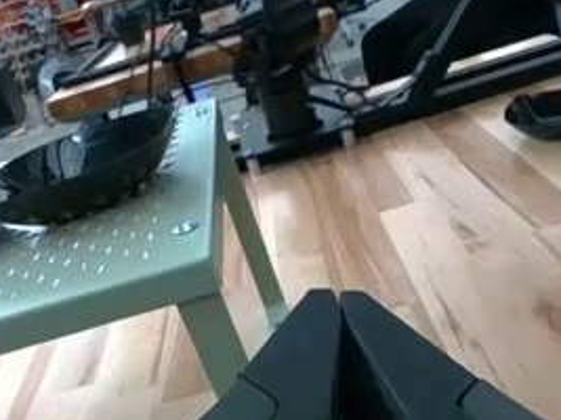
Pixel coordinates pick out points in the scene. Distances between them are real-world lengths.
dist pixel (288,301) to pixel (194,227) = 26.3 centimeters
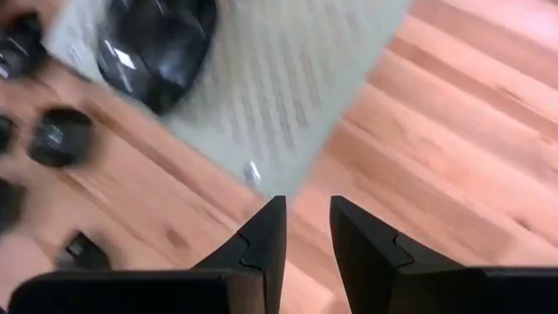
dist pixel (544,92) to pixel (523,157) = 6.9 centimeters
